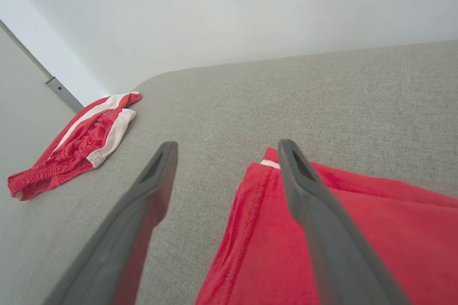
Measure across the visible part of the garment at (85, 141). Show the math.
Real size: about 27.2 cm
Edge pixels: (22, 200), (138, 93)
Apparent size = sqrt((138 - 22)^2 + (200 - 93)^2) = 158 px
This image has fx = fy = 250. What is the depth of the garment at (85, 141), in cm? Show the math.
Distance = focal length * real size / apparent size = 250 * 27.2 / 158 = 43.0 cm
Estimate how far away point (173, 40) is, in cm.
69.6
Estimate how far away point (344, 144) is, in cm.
21.9
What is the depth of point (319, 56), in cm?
36.2
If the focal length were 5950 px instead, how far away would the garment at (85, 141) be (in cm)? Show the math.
Distance = focal length * real size / apparent size = 5950 * 27.2 / 158 = 1024.3 cm
